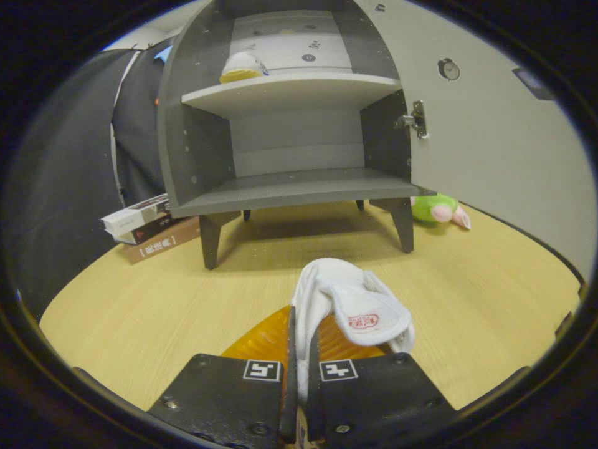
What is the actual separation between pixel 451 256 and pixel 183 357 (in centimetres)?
43.7

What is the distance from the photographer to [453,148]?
0.160m

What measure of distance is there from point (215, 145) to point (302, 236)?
0.297m

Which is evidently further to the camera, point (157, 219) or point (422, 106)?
point (157, 219)

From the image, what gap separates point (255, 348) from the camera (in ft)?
0.276

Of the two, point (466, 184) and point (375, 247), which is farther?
point (375, 247)

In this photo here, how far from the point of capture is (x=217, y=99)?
10.40 inches

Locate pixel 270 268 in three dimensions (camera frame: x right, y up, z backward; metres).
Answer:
(-0.047, -0.082, -0.323)

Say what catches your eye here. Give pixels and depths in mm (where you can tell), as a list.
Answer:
- green plush toy (438, 209): 354 mm
- white slipper (357, 305): 121 mm
- dark cloth (74, 187)
- light wooden table (142, 312): 214 mm
- yellow ribbed sole (267, 337): 98 mm
- grey shoe cabinet (292, 143): 492 mm

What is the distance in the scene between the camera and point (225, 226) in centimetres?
53.0

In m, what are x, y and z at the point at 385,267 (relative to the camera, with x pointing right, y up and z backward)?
(0.135, -0.075, -0.291)

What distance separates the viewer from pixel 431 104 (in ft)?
0.536

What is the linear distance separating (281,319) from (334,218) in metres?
0.410

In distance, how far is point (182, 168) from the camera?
26.8 cm

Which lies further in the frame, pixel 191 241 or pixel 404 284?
pixel 191 241

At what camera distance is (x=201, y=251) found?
40.0 cm

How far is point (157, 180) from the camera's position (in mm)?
703

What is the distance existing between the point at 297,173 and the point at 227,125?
0.795 ft
